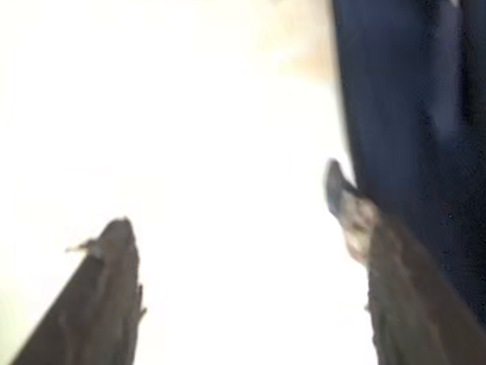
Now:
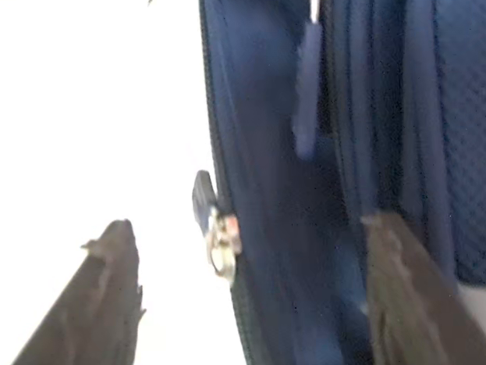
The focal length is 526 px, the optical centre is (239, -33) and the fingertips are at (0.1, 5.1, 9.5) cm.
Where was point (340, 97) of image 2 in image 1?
[483, 80]
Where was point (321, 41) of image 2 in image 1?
[461, 22]
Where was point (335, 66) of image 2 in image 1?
[477, 48]
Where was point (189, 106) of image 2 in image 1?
[316, 97]
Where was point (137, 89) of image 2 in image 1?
[267, 78]
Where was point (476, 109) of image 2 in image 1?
out of view
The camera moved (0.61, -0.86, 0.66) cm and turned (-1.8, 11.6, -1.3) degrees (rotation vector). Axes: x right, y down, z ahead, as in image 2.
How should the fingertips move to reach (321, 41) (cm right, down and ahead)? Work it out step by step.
Match in image 1: (461, 22)
Lens distortion: small
Corrected for the turn = (461, 22) rotated by (1.8, -11.6, 1.3) degrees = (342, 6)
Parallax in y = 6 - 41 = -35 px
Pixels from centre = 6 - (-33) = 39 px
Depth = (focal length * move down - pixels from centre * move ahead) / parallax = (526 * (-0.86) - 39 * 0.66) / (-35) = (-452.36 - 25.74) / (-35) = -478.1 / (-35) = 13.7 cm
Right of the camera = (x - centre x) * depth / focal length = (321 - 239) * 13.7 / 526 = 2.1 cm
Down from the camera = (y - centre y) * depth / focal length = (41 - (-33)) * 13.7 / 526 = 1.9 cm
From the fingertips = (right, down, depth) - fingertips = (2.1, 1.9, 13.7) - (0.1, 5.1, 9.5) = (2.0, -3.2, 4.2) cm
Between the fingers? no
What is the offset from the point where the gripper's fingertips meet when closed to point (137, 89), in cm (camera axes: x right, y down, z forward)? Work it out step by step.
Match in image 1: (267, 78)
Lens distortion: small
Corrected for the turn = (267, 78) rotated by (1.8, -11.6, 1.3) degrees = (158, 61)
Parallax in y = 61 - 89 = -28 px
Pixels from centre = 61 - (-33) = 94 px
Depth = (focal length * move down - pixels from centre * move ahead) / parallax = (526 * (-0.86) - 94 * 0.66) / (-28) = (-452.36 - 62.04) / (-28) = -514.4 / (-28) = 18.4 cm
Right of the camera ~ -3.6 cm
Down from the camera ~ 4.0 cm
From the fingertips = (right, down, depth) - fingertips = (-3.6, 4.0, 18.4) - (0.1, 5.1, 9.5) = (-3.7, -1.1, 8.9) cm
Between the fingers? no
